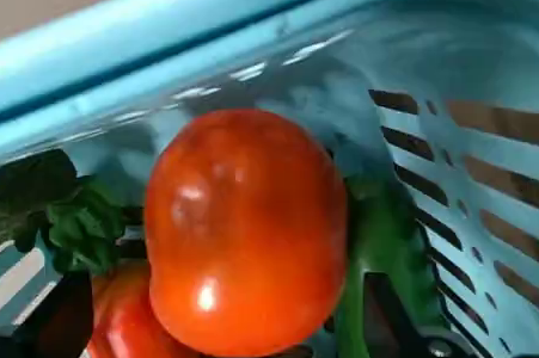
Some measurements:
If sunlight bounced off a mirror at the orange-red tomato @ <244, 226> and landed on the green vegetable @ <380, 245>, which way in the frame would the reflected light travel, left or right?
Options: right | left
-> right
If the orange-red tomato @ <244, 226> tows the green vegetable @ <380, 245> behind it, which way is the pair heading in the image, right or left?
Options: right | left
-> left
